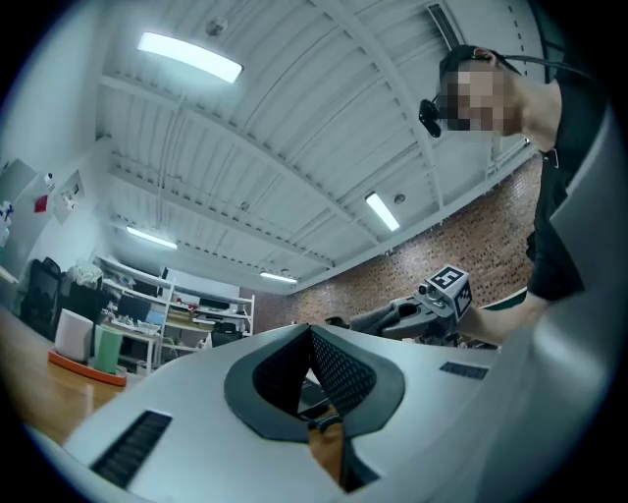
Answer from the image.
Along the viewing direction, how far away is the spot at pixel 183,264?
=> 3.42 m or so.
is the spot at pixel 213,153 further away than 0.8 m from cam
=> yes
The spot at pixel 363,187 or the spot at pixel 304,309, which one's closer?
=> The spot at pixel 363,187 is nearer the lens.
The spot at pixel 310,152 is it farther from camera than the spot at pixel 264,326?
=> no
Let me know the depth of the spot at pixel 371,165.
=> 2.10 m.
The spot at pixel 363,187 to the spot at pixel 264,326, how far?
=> About 6.14 m apart.
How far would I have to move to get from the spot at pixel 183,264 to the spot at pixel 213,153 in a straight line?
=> I get 3.44 m.
